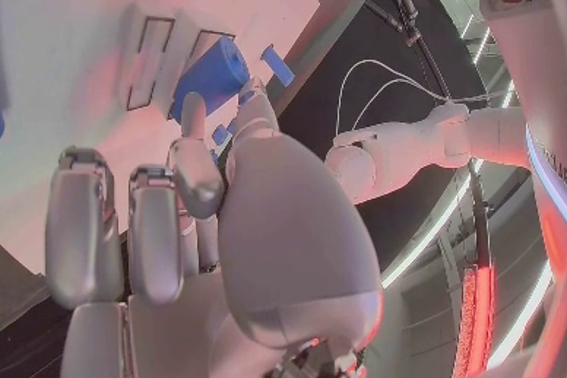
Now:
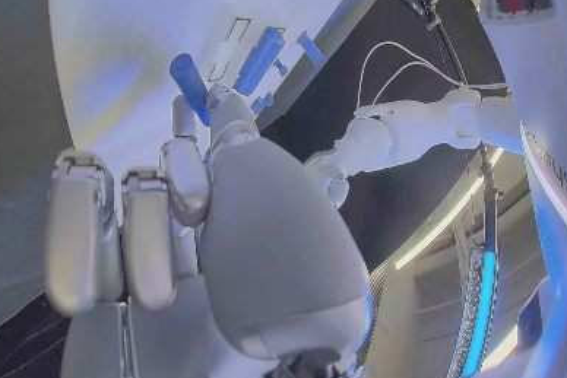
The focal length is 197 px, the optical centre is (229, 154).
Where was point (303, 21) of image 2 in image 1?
[267, 30]
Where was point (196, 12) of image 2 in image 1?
[84, 12]
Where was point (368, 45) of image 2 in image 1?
[346, 65]
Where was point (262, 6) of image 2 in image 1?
[199, 4]
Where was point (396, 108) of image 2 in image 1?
[380, 132]
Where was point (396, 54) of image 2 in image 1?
[377, 73]
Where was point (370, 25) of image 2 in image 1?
[348, 45]
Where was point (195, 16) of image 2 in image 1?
[83, 18]
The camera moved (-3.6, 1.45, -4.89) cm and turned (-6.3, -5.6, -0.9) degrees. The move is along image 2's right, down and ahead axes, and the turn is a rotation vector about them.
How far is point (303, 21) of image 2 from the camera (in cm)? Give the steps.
Match in image 1: (267, 30)
Lens distortion: too large to triangulate
Estimated depth ≈ 23.0 cm
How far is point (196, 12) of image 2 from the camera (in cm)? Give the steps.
Match in image 1: (84, 12)
Lens distortion: too large to triangulate
Estimated depth ≈ 11.4 cm
